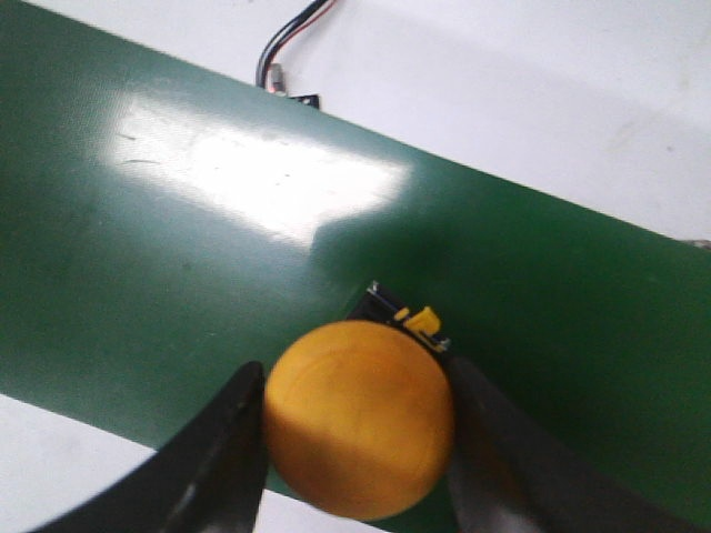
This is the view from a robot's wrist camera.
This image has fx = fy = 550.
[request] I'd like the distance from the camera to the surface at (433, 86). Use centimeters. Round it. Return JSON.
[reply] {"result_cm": 28}
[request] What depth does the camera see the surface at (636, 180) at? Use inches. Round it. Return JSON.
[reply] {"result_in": 11}
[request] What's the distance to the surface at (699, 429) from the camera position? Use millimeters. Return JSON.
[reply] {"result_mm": 215}
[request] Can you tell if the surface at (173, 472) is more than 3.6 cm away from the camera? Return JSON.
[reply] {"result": true}
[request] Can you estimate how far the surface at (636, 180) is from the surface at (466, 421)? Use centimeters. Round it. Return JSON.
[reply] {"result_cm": 24}
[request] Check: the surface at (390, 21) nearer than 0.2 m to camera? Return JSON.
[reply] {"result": false}
